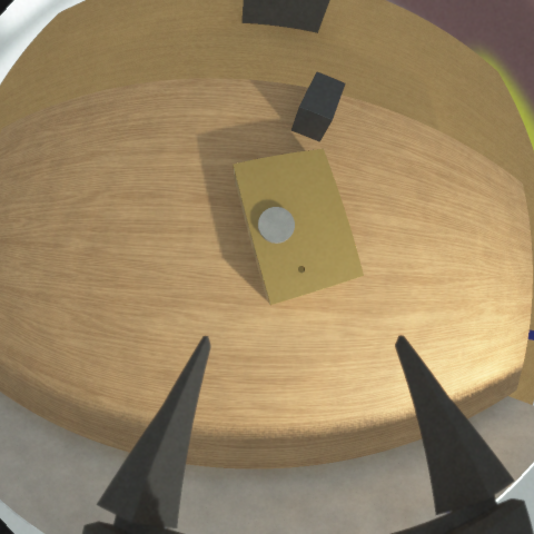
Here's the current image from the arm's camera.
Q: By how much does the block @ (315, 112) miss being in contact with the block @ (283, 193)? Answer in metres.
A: 0.050 meters
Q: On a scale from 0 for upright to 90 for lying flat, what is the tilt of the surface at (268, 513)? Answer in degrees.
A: 0°
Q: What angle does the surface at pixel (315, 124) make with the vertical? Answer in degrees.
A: 0°
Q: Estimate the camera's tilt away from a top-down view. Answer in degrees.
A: 6°
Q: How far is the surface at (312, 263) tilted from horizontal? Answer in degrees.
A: 0°
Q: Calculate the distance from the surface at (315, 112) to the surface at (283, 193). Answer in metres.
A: 0.151 meters
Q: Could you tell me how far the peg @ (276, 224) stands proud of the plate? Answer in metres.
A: 0.008 meters
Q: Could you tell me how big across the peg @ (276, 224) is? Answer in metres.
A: 0.049 meters
